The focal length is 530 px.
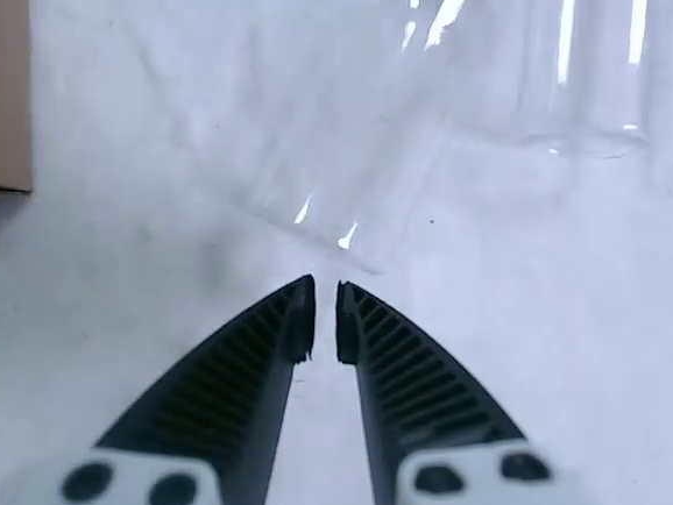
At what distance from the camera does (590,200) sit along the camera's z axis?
0.190 m

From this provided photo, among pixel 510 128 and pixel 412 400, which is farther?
pixel 510 128

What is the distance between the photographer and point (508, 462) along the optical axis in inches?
3.12

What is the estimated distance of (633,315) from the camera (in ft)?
0.626

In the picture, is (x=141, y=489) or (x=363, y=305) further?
(x=363, y=305)

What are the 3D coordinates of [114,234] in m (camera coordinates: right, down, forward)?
(-0.070, -0.006, 0.167)

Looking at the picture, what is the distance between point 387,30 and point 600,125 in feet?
0.276

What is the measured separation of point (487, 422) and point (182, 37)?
0.485 feet

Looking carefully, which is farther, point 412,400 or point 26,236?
point 26,236

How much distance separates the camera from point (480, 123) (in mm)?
184

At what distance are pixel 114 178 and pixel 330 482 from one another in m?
0.119

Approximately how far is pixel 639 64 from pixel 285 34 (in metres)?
0.130

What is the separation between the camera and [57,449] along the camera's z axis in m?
0.162

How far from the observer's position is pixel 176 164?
0.170m

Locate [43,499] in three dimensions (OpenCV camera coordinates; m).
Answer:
(-0.039, 0.033, 0.071)

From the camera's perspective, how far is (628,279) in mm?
191

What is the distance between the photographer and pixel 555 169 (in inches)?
7.39

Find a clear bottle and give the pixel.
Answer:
(372,150)
